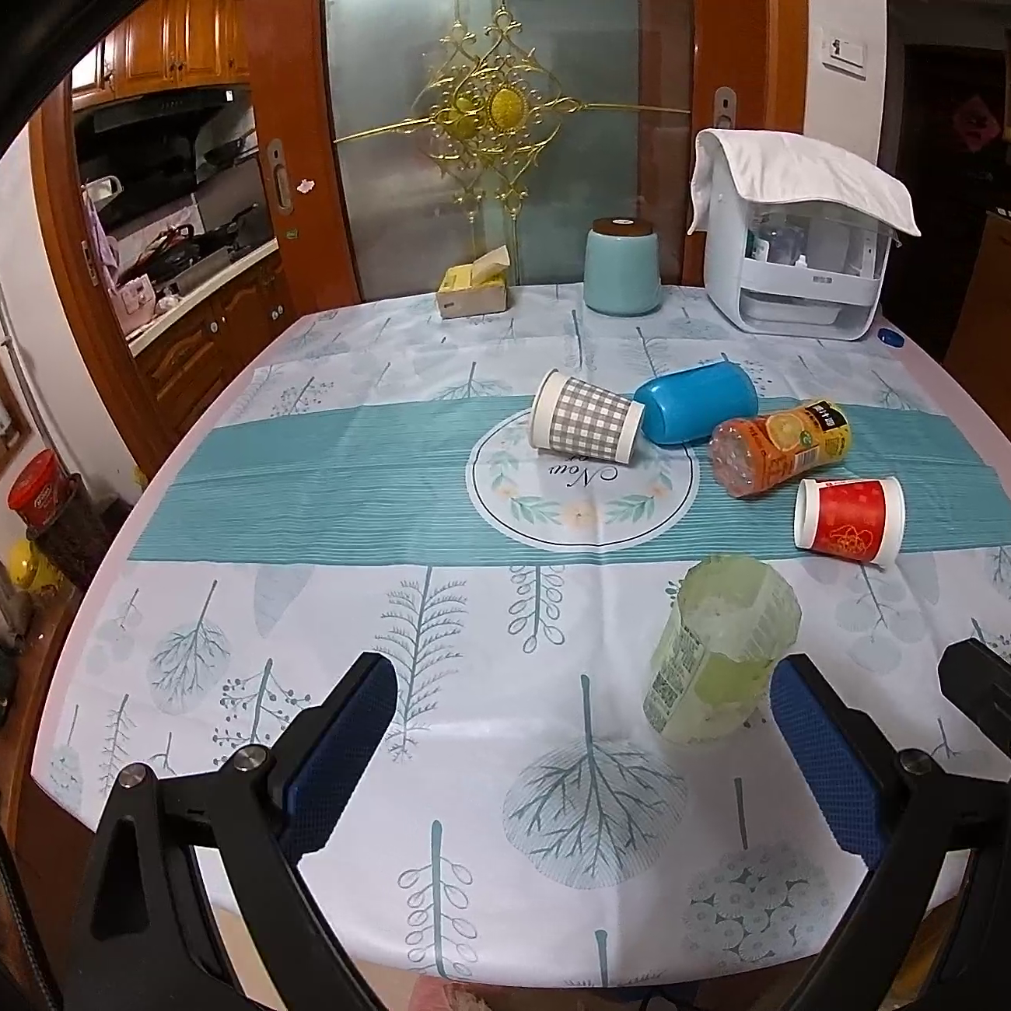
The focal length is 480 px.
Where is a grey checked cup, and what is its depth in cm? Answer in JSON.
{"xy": [585, 420], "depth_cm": 37.7}
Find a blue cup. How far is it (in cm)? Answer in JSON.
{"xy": [698, 400], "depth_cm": 40.1}
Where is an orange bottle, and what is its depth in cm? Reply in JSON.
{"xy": [780, 443], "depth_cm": 35.2}
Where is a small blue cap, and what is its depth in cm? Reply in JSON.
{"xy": [890, 336], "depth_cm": 63.7}
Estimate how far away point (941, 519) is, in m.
0.367
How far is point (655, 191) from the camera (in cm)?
67.2
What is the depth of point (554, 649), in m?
0.296
